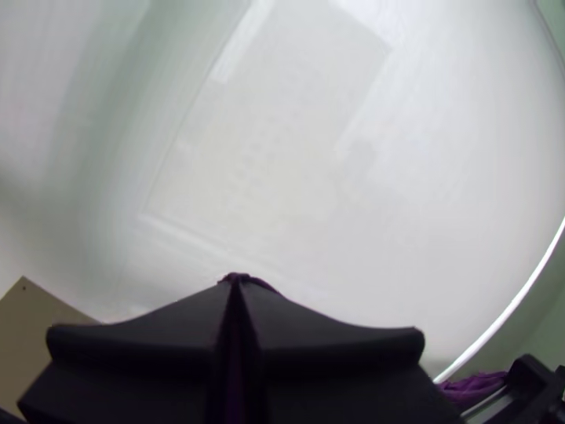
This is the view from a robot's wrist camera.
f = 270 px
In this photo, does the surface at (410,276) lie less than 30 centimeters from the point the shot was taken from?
no

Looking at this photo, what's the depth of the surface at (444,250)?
roughly 51 centimeters

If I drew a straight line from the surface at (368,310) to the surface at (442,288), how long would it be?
roughly 21 centimeters

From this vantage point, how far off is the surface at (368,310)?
roughly 54 centimeters

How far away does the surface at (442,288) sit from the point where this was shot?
roughly 56 centimeters

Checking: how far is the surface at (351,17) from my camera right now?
roughly 31 centimeters

